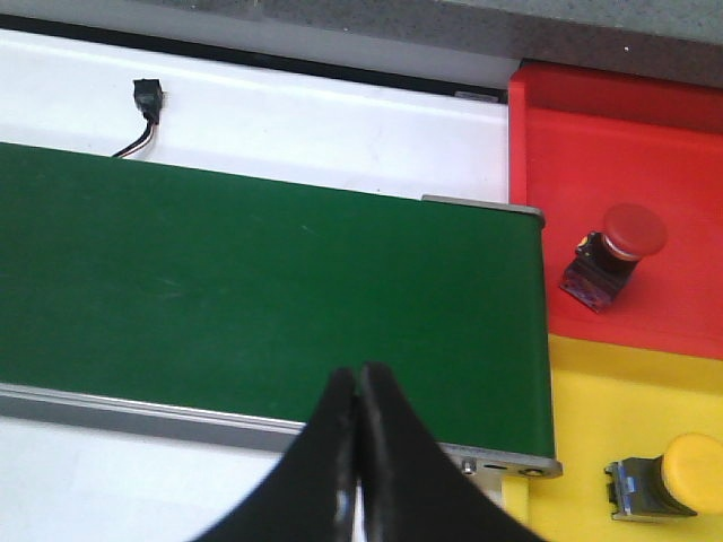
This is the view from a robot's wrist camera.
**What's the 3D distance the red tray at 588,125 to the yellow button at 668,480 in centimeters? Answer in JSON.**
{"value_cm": 31.7}

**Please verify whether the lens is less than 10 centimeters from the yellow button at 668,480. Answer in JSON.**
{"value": false}

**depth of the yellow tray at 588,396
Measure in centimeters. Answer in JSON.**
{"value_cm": 35.8}

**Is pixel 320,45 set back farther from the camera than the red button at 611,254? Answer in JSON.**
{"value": true}

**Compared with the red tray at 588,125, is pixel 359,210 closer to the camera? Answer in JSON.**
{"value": true}

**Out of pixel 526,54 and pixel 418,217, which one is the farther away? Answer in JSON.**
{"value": "pixel 526,54"}

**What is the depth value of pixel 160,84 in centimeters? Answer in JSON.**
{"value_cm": 47.9}

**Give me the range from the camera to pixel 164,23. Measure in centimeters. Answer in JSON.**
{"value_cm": 48.3}

